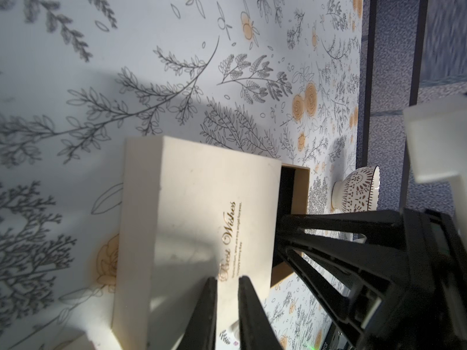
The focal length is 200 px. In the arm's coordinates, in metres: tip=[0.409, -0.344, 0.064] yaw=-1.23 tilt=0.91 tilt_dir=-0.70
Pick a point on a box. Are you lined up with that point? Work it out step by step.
Box: at (201, 192)
Going straight down, the gripper lands at: (218, 281)
Offset right in the picture ≈ -0.012 m
Offset up in the picture ≈ 0.044 m
Picture right, in the arm's axes = (cos(yaw), sin(yaw)) = (cos(-1.23), sin(-1.23)) = (0.334, -0.942)
Picture up, in the arm's axes = (-sin(yaw), cos(yaw)) = (0.942, 0.334)
Move = offset right × picture right + offset up × picture up = -0.012 × (0.334, -0.942) + 0.044 × (0.942, 0.334) = (0.037, 0.026) m
New position = tip + move = (0.409, -0.344) + (0.037, 0.026) = (0.446, -0.318) m
Distance to move = √(0.037² + 0.026²) = 0.045 m
Lined up (within 0.02 m)? 0.045 ≥ 0.02, so no
